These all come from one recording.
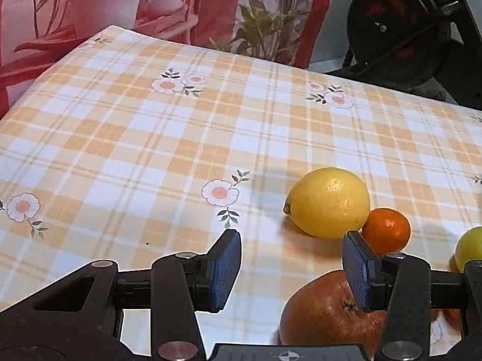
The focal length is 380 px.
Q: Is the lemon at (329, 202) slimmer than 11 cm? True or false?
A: True
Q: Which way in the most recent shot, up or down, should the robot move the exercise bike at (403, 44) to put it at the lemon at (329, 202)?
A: Down
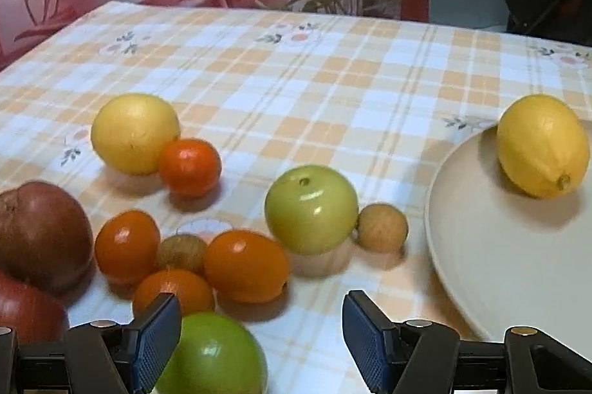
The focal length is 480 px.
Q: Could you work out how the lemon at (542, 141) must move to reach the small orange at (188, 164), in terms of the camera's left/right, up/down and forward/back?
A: Left 19.2 cm, down 1.1 cm and forward 6.2 cm
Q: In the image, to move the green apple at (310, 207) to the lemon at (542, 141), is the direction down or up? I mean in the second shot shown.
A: Up
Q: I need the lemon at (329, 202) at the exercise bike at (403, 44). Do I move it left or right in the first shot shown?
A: Right
